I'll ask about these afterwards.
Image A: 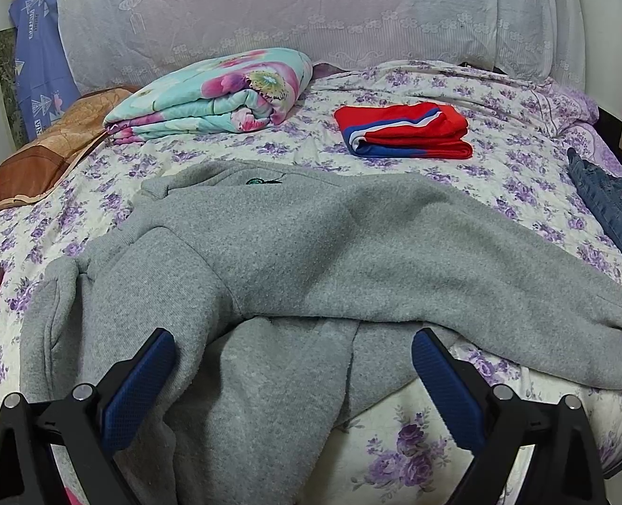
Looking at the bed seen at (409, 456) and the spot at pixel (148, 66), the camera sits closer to the bed seen at (409, 456).
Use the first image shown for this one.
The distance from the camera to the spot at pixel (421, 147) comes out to 434 mm.
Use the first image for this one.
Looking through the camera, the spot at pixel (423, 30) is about 619 mm away.
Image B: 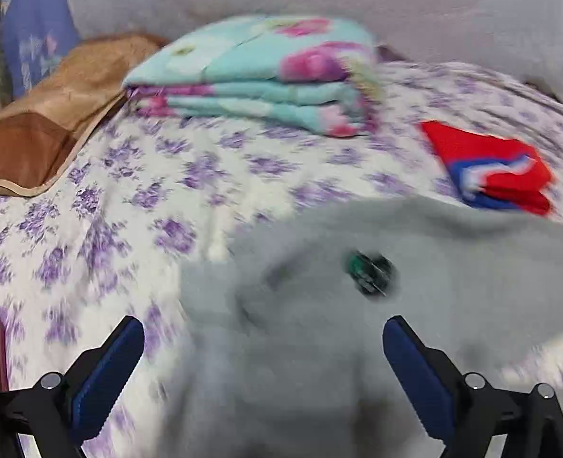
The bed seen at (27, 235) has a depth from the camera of 266 mm.
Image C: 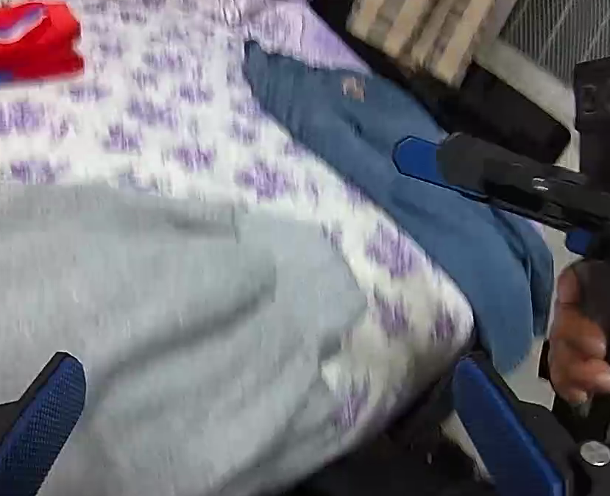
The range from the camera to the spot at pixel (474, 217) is 540 mm.
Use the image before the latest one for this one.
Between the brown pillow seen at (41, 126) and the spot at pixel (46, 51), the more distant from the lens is the spot at pixel (46, 51).
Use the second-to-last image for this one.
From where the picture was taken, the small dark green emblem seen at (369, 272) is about 233 mm away.
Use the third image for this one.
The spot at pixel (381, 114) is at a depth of 682 mm.
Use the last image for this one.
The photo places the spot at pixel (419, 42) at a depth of 935 mm.
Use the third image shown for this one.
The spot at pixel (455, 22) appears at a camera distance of 889 mm.
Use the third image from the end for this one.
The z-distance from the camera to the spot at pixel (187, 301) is 140 mm.
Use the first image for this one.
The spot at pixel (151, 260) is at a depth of 153 mm.
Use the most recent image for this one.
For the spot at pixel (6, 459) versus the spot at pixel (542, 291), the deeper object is the spot at pixel (542, 291).
